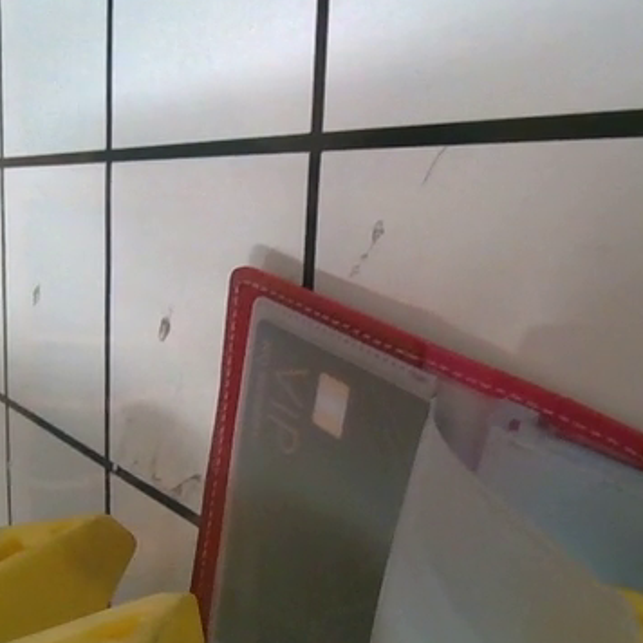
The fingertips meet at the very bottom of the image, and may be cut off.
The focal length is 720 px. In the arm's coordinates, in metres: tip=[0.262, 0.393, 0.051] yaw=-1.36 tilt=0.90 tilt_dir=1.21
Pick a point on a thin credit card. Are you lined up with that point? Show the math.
Thin credit card: pixel (331, 419)
Going straight down, the gripper lands at: (464, 593)
Error right in the picture ≈ -0.044 m
Error up in the picture ≈ 0.022 m
Picture right, in the arm's axes = (cos(yaw), sin(yaw)) = (cos(-1.36), sin(-1.36)) = (0.209, -0.978)
Picture up, in the arm's axes = (-sin(yaw), cos(yaw)) = (0.978, 0.209)
Move = error right × picture right + error up × picture up = -0.044 × (0.209, -0.978) + 0.022 × (0.978, 0.209) = (0.012, 0.048) m
Goal = tip + move = (0.262, 0.393) + (0.012, 0.048) = (0.274, 0.441) m
Length of the move = √(0.012² + 0.048²) = 0.049 m
Lined up (within 0.02 m)? 0.049 ≥ 0.02, so no
